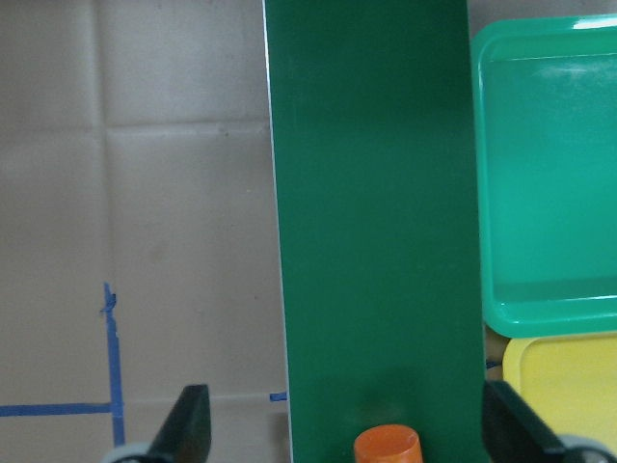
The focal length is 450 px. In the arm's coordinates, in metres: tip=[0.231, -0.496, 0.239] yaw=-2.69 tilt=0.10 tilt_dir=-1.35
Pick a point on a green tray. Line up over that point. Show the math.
Green tray: at (545, 72)
Going straight down, the gripper lands at: (322, 313)
Gap right in the image ≈ 0.204 m
Gap up in the image ≈ 0.198 m
Image right, in the arm's axes = (cos(yaw), sin(yaw)) = (cos(-2.69), sin(-2.69)) = (-0.900, -0.436)
Image up, in the arm's axes = (-sin(yaw), cos(yaw)) = (0.436, -0.900)
Move = gap right × image right + gap up × image up = 0.204 × (-0.900, -0.436) + 0.198 × (0.436, -0.900) = (-0.097, -0.267) m
New position = tip + move = (0.231, -0.496) + (-0.097, -0.267) = (0.134, -0.763) m
Length of the move = √((-0.097)² + (-0.267)²) = 0.284 m
Lined up before moving (within 0.02 m)? 0.284 ≥ 0.02, so no
